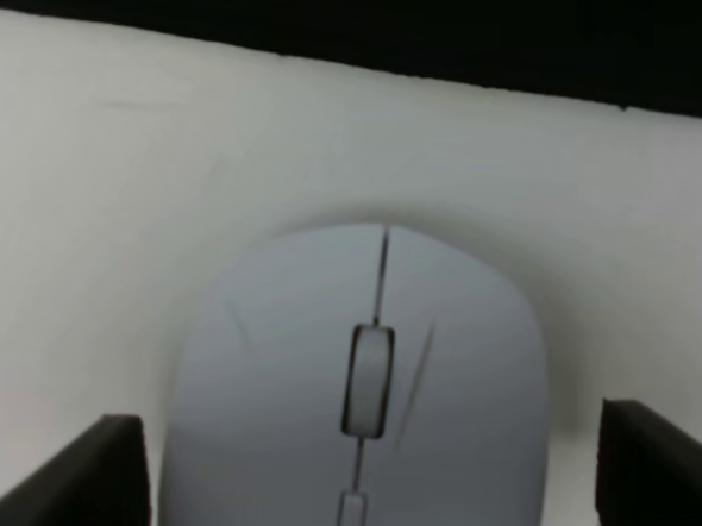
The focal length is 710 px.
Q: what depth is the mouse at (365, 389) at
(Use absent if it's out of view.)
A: 11.3 centimetres, roughly.
